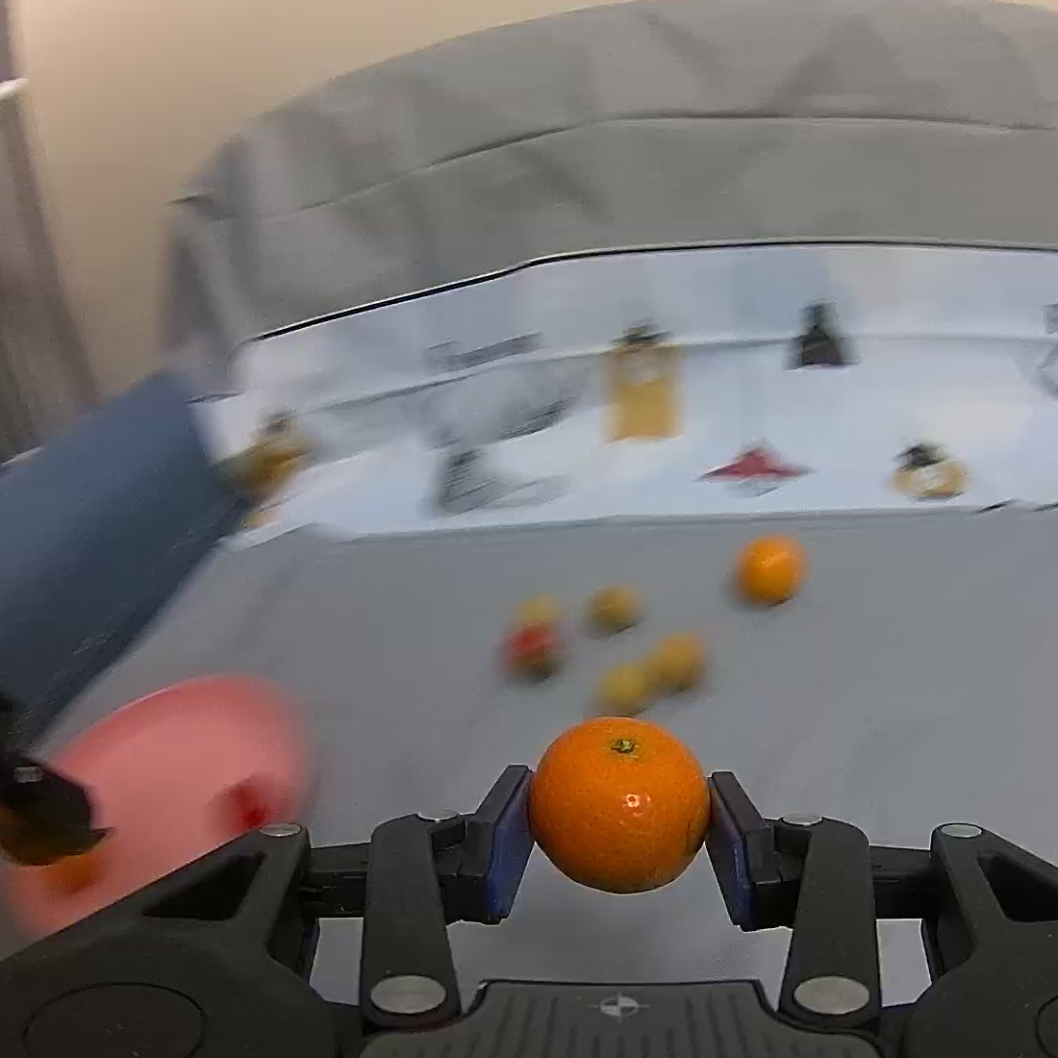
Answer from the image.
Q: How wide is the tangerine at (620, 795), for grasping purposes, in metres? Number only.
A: 0.032
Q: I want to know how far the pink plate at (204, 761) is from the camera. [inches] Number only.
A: 14.2
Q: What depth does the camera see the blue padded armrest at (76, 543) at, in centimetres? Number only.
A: 42.8
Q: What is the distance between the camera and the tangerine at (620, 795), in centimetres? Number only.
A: 11.9
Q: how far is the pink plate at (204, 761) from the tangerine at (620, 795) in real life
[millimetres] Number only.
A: 345
